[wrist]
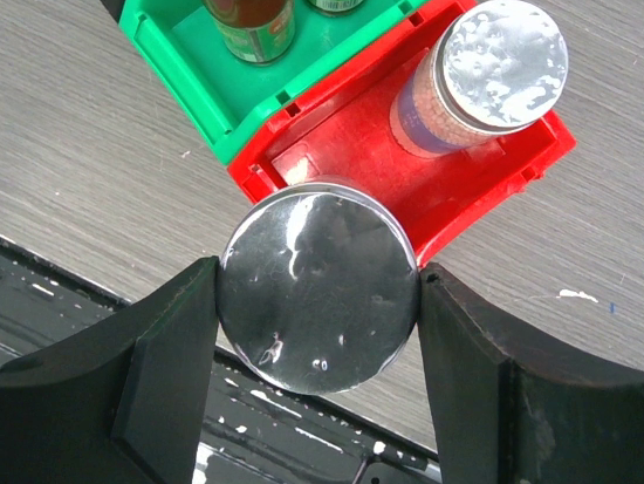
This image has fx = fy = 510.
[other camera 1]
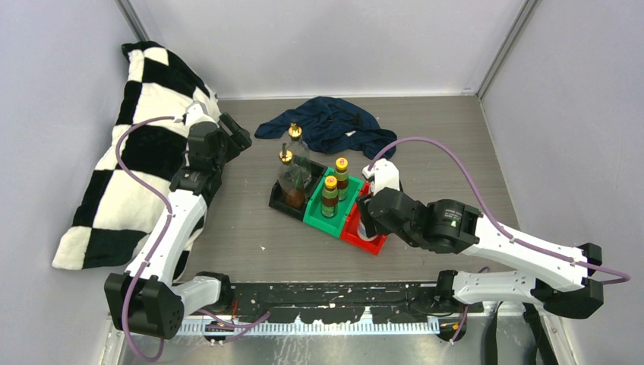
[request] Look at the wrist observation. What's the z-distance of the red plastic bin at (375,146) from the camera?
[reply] around 14.5 in
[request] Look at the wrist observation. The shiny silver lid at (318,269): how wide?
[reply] around 2.2 in
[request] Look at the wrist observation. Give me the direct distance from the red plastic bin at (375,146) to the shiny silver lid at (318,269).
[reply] around 9.6 in
